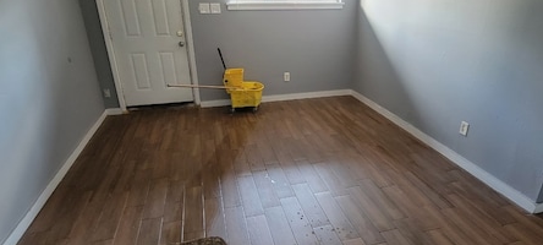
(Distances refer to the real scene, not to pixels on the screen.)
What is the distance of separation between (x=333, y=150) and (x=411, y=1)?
1.71m

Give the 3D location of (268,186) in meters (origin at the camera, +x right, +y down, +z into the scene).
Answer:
(-0.01, 0.50, 2.54)

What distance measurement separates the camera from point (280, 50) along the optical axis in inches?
170

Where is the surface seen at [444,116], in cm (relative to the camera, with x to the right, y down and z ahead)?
(161, -5, 286)

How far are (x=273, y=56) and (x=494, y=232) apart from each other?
10.5ft

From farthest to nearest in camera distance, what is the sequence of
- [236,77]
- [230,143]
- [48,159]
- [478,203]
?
[236,77] > [230,143] > [48,159] > [478,203]

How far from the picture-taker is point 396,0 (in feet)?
11.3

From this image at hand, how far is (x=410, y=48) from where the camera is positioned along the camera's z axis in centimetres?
327

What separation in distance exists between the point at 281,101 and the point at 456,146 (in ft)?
7.85

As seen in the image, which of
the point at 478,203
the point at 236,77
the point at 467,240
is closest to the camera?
the point at 467,240

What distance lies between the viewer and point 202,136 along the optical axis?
3.49 metres

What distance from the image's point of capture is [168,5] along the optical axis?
393cm

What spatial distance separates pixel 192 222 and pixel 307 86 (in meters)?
2.89

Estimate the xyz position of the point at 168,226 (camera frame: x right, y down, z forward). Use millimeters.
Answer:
(-656, 670, 2151)

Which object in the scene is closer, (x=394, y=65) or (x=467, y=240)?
(x=467, y=240)

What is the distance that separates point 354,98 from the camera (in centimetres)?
456

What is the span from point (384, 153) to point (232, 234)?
1.65 m

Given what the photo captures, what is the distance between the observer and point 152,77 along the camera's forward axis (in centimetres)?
419

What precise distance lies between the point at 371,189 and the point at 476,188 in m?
0.83

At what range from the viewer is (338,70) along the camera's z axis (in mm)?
4607

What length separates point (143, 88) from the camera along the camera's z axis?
4217 mm

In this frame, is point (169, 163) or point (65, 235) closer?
point (65, 235)
